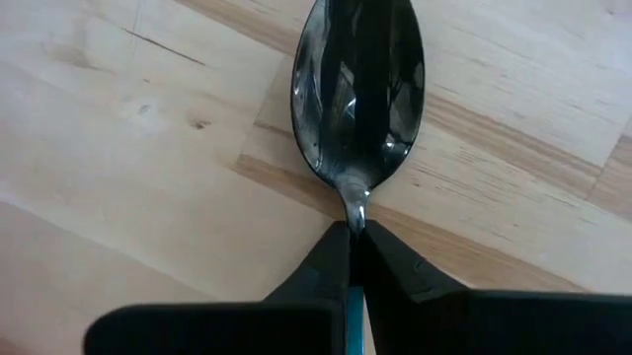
- depth reading for the bowl at x=357, y=90: 4 inches
- camera depth of pixel x=480, y=84: 4 inches
- pixel x=178, y=222 distance from viewpoint: 4 inches
- pixel x=404, y=232 observed depth: 4 inches
- pixel x=209, y=35 range from camera: 4 inches
